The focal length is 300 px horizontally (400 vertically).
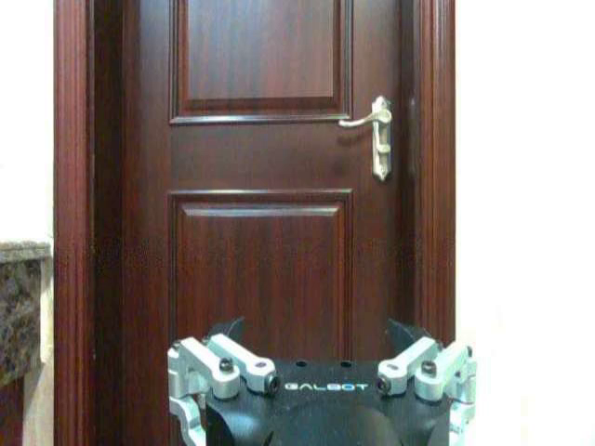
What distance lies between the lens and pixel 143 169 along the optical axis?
2.427ft

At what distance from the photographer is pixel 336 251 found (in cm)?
72.0

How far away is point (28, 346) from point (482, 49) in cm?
103.8

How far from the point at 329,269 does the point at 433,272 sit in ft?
0.765

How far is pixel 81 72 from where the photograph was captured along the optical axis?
63.2cm

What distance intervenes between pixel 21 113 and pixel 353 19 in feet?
2.511

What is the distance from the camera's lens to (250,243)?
2.396 feet

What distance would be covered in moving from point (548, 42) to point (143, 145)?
0.916 meters

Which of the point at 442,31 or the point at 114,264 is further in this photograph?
the point at 114,264

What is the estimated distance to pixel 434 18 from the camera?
0.605 meters

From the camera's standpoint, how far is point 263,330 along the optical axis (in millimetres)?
728

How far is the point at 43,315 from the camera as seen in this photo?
632 millimetres

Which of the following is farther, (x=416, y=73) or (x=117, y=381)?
(x=117, y=381)

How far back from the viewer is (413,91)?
0.645m

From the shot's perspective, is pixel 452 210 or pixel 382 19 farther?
pixel 382 19

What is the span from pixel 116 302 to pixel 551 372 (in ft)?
3.129

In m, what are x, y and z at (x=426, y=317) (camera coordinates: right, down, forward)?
(0.246, 0.137, 0.597)

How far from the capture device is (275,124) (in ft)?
2.395

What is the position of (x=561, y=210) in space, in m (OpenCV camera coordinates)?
(0.523, -0.023, 0.605)

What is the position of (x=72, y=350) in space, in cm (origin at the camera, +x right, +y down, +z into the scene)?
(-48.3, 19.6, 62.0)

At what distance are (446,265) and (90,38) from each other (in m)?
0.828
